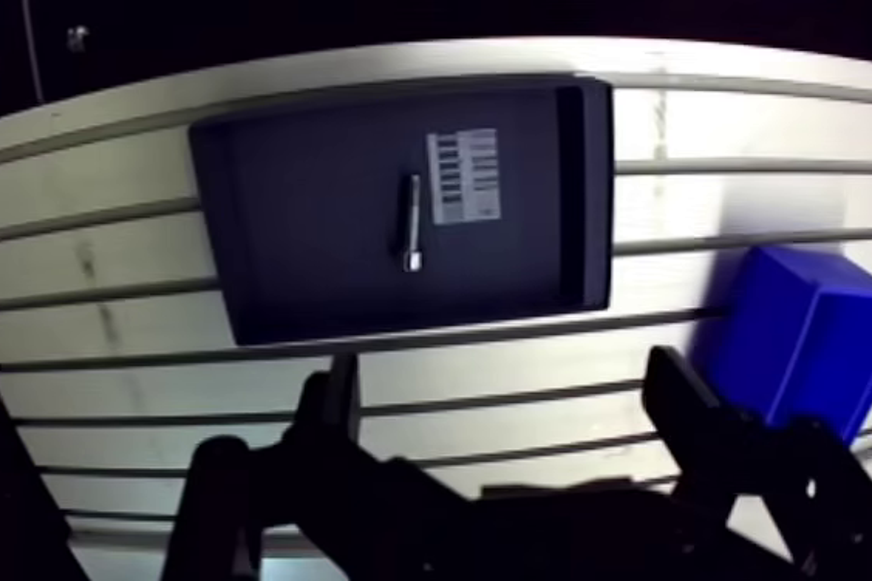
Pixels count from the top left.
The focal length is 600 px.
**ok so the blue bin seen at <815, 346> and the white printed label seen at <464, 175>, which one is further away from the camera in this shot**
the blue bin

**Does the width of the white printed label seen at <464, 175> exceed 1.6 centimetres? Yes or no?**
yes

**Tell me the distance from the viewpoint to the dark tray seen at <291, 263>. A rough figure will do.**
~33 centimetres

